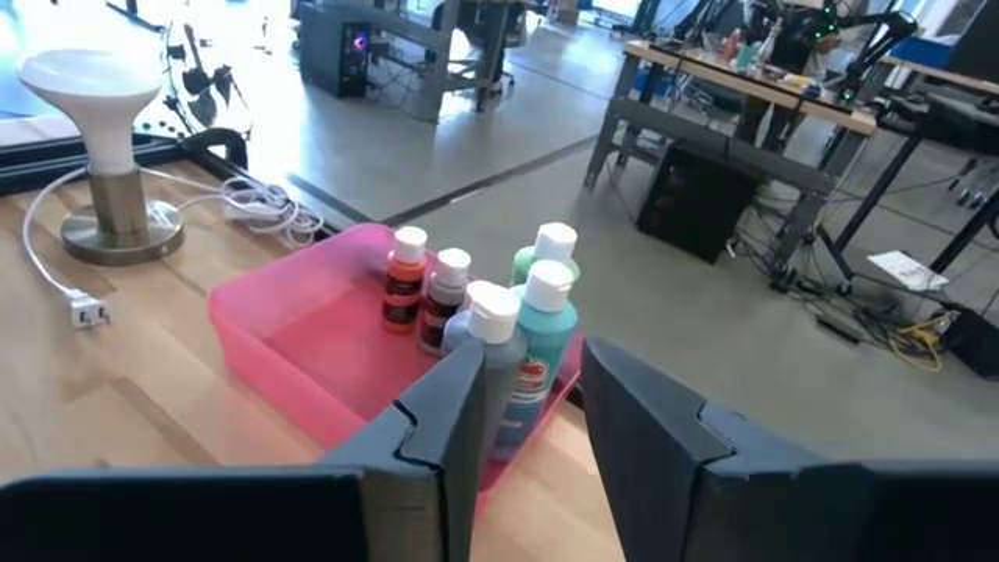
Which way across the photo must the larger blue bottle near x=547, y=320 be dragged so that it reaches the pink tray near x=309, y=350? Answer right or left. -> Left
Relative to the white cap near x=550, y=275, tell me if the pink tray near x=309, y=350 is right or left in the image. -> Left
